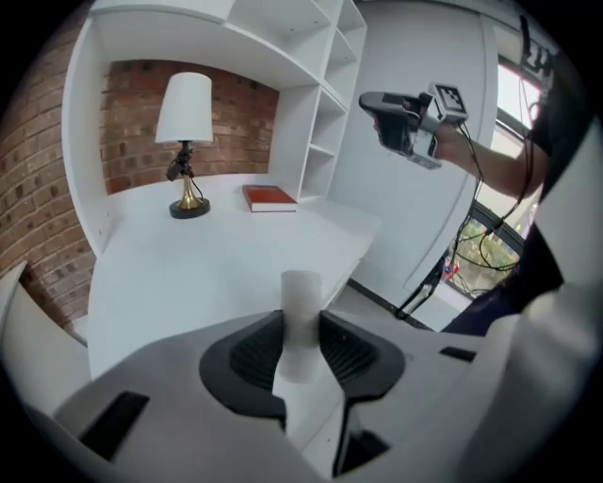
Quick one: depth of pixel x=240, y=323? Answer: It's 83 millimetres away.
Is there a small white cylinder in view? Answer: yes
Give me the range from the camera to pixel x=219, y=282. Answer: It's 215 millimetres away.
